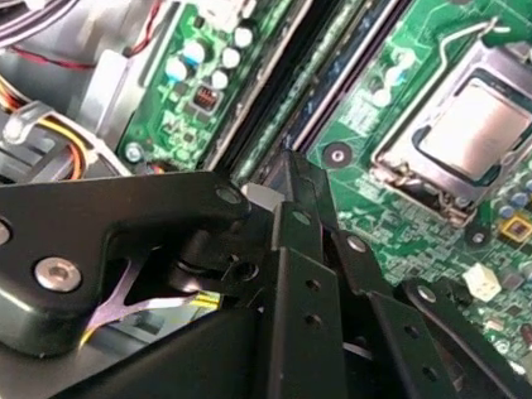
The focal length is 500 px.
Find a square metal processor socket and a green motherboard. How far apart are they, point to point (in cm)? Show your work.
Square metal processor socket: pixel (480, 125), depth ≈ 19.0 cm
Green motherboard: pixel (492, 150), depth ≈ 19.5 cm
Offset across the image ≈ 1.1 cm
Depth offset = 19.5 - 19.0 = 0.5 cm
Straight-line distance = sqrt(offset across the image^2 + depth offset^2) = sqrt(1.1^2 + 0.5^2) = 1.2 cm
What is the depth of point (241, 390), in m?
0.074
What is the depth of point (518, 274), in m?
0.226
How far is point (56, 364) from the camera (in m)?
0.074
